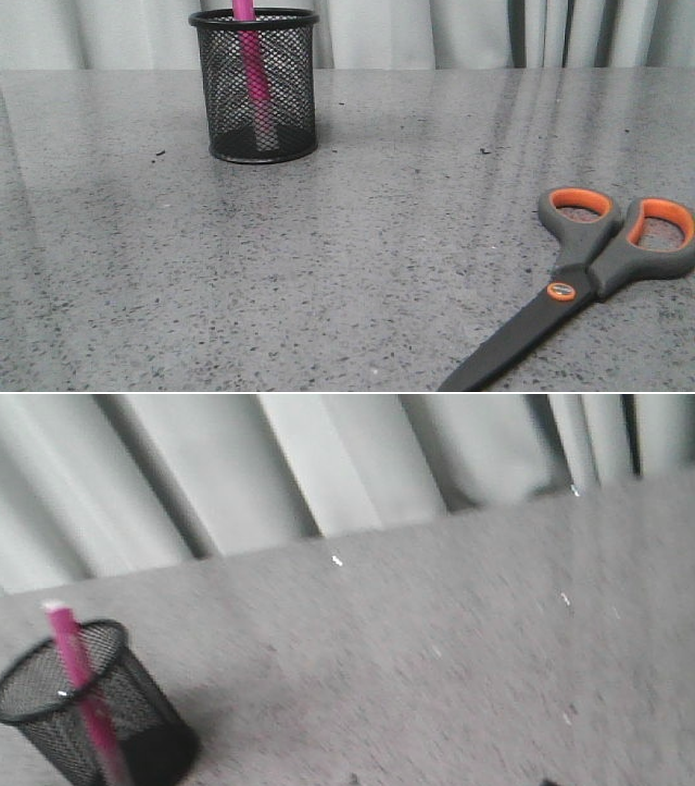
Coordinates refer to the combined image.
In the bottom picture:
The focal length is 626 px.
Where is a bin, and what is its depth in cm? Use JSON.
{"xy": [128, 725], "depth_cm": 40.2}
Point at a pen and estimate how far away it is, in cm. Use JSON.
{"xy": [69, 649], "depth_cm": 38.7}
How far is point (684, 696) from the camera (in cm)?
35.1
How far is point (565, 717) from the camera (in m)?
0.366
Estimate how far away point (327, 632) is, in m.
0.507
